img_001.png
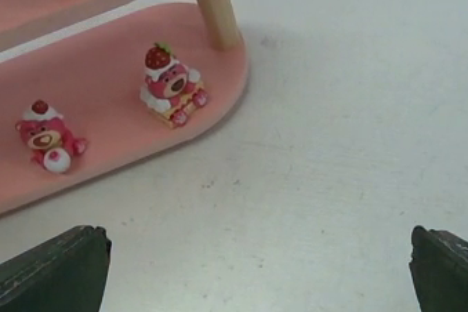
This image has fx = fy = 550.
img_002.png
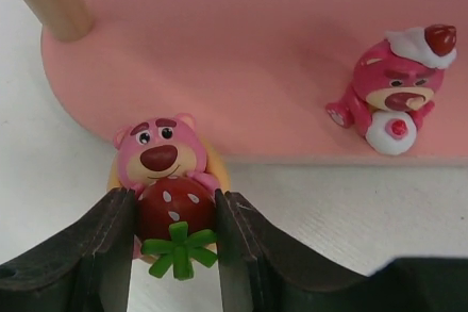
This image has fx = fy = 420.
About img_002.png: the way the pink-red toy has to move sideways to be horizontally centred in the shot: left.
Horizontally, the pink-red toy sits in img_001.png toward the left.
